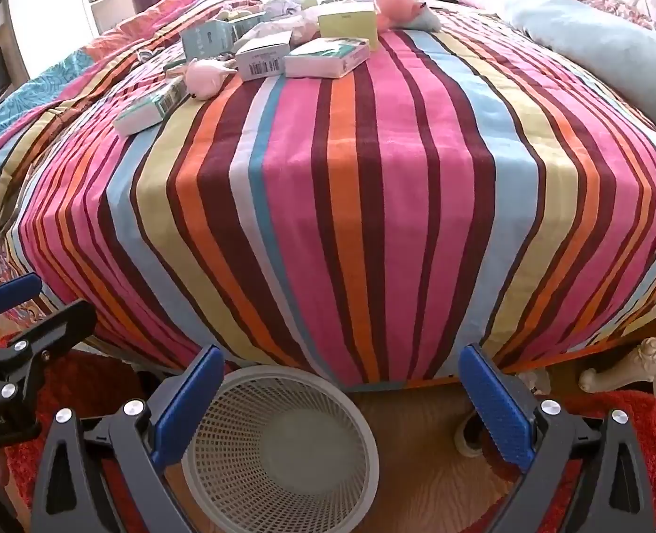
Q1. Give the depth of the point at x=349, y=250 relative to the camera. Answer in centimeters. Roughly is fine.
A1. Approx. 17 cm

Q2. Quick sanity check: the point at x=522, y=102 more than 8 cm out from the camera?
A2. Yes

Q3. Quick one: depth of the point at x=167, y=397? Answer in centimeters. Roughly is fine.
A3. Approx. 7 cm

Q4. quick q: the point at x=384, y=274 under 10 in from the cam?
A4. Yes

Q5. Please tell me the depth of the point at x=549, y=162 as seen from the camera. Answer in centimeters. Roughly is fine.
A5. Approx. 13 cm

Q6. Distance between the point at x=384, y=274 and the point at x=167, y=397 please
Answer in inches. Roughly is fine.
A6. Approx. 6 in

